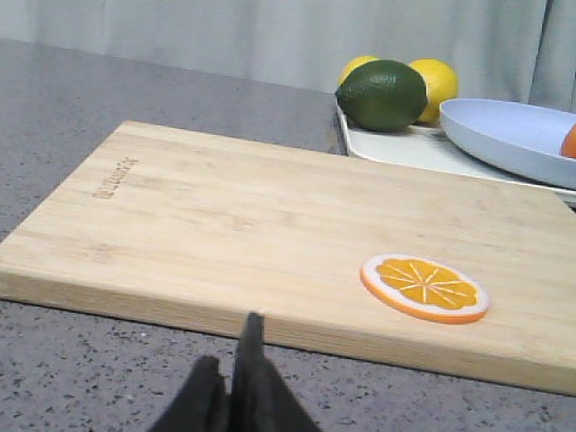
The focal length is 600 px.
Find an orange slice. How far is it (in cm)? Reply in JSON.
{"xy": [421, 286], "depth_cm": 27.8}
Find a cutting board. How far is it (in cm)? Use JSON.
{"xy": [185, 230], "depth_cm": 30.6}
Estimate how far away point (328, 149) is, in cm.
52.9
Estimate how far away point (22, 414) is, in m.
0.201
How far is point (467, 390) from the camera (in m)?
0.248
